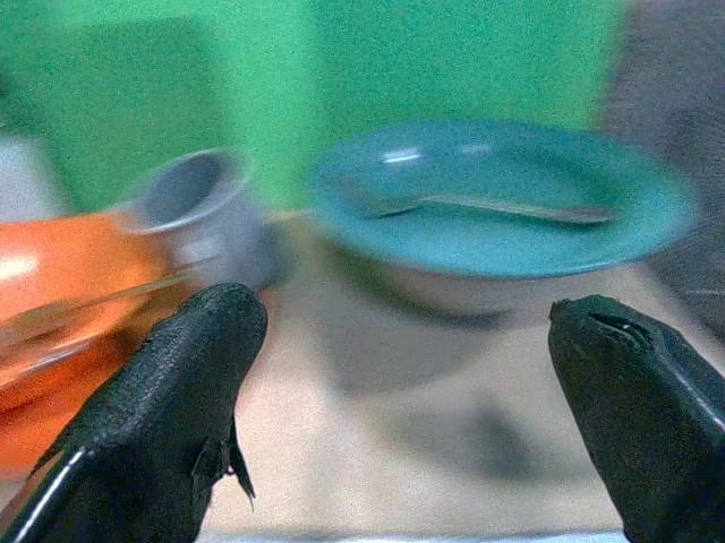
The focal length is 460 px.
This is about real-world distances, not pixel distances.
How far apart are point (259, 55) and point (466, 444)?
313mm

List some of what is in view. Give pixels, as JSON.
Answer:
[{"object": "cup", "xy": [198, 208]}]

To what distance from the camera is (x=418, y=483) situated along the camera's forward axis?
0.211m

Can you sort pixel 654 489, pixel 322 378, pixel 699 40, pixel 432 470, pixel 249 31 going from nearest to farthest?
pixel 654 489 < pixel 432 470 < pixel 322 378 < pixel 249 31 < pixel 699 40

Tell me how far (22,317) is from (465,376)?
25.5 centimetres

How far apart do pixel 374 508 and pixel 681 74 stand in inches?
19.55

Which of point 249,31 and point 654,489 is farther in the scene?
point 249,31

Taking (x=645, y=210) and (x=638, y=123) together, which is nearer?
(x=645, y=210)

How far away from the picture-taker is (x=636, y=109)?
475 mm

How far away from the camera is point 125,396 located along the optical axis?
62mm

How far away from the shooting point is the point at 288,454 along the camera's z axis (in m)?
0.226

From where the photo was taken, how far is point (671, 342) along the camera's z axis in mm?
73

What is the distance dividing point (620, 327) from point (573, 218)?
21.5 cm

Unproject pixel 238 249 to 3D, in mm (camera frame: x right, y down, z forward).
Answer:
(-78, -14, 282)

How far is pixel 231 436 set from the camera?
0.279 ft

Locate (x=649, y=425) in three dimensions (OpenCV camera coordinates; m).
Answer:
(0.043, 0.023, 0.070)

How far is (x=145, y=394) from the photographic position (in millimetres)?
62

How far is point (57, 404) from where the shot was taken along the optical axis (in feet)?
0.748
